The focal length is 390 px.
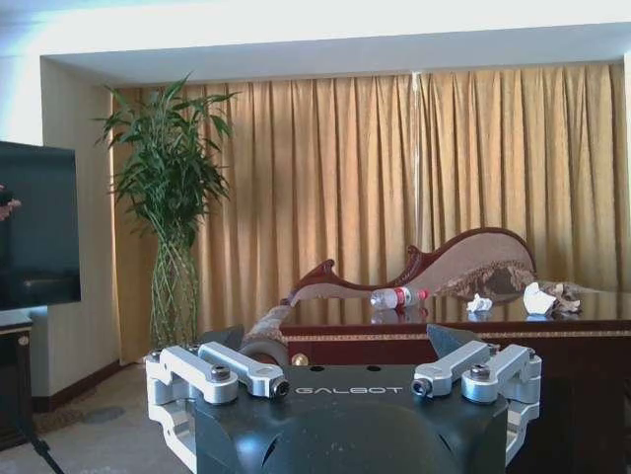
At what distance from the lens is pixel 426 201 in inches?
122.30

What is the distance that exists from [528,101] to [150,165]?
9.523 ft

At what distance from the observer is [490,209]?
3.116 m

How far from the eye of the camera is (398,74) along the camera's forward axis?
3.121 m

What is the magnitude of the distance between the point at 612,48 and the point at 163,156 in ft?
10.077

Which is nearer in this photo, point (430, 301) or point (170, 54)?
point (430, 301)

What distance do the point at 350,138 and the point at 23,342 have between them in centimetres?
252.5

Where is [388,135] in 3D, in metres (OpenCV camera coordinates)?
(0.577, -0.851, 3.119)

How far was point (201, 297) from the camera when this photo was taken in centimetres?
306.5

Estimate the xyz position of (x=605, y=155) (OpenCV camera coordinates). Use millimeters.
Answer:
(2283, -682, 3047)

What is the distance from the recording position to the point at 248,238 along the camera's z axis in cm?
319.0

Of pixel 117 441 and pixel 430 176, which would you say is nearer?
pixel 117 441

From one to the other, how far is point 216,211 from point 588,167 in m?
3.009

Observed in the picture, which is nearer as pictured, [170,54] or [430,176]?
[170,54]

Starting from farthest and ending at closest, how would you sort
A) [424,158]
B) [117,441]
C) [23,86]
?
[424,158] → [23,86] → [117,441]

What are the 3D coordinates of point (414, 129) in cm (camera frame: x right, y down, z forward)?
(78.2, -89.7, 311.2)

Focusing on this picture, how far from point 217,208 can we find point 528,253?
7.650 ft

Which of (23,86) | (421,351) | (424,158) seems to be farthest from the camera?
(424,158)

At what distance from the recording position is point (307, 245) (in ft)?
10.396

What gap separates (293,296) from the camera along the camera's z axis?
255.7 centimetres

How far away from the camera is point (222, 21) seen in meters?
2.371

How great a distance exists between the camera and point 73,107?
2.732 m

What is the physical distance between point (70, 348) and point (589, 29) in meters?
3.904
